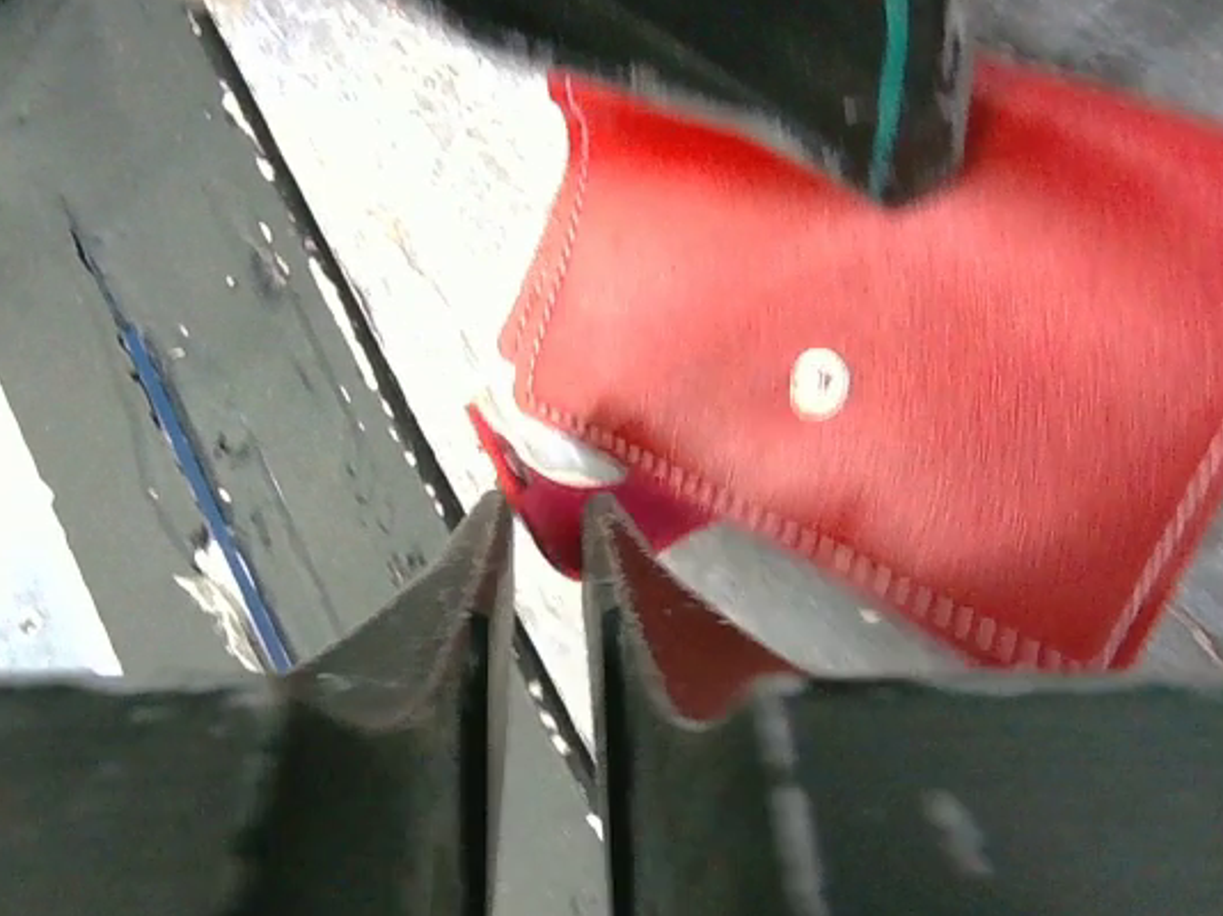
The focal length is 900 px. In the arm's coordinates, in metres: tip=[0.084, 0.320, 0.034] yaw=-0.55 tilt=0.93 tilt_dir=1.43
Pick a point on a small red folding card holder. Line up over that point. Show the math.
Small red folding card holder: at (1056, 335)
Going straight down, the gripper lands at: (601, 493)
Error right in the image ≈ 0.075 m
Error up in the image ≈ 0.029 m
Image right, in the arm's axes = (cos(yaw), sin(yaw)) = (cos(-0.55), sin(-0.55)) = (0.853, -0.523)
Image up, in the arm's axes = (-sin(yaw), cos(yaw)) = (0.523, 0.853)
Move = error right · image right + error up · image up = 0.075 · (0.853, -0.523) + 0.029 · (0.523, 0.853) = (0.079, -0.014) m
Goal = tip + move = (0.084, 0.320) + (0.079, -0.014) = (0.163, 0.306) m
Length of the move = √(0.079² + (-0.014)²) = 0.080 m
Lined up before the move (within 0.02 m)? 0.080 ≥ 0.02, so no
